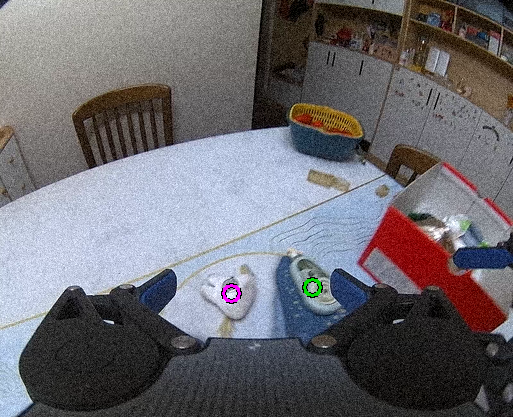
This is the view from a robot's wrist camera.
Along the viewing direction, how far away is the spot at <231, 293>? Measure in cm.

24.2 cm

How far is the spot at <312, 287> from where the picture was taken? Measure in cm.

26.7 cm

